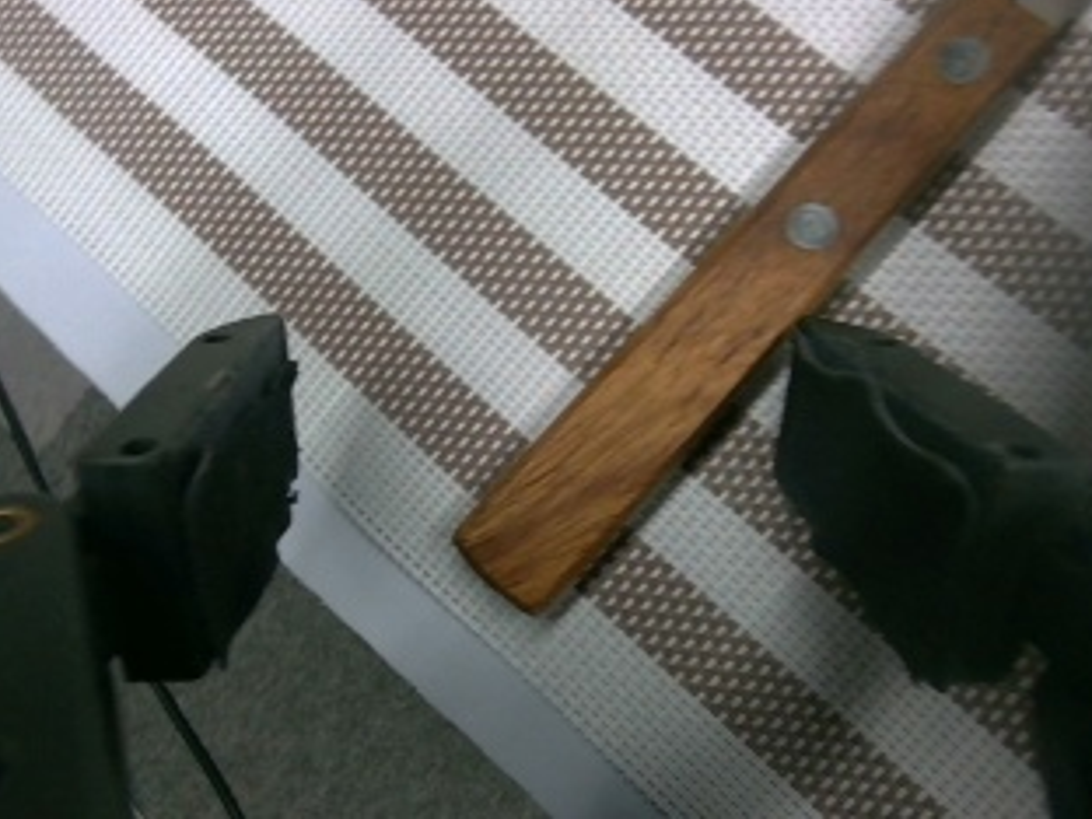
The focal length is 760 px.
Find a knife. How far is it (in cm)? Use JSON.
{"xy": [561, 502], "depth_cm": 10.2}
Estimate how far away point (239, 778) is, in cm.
81.1
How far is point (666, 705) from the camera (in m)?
0.103
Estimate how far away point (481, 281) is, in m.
0.109
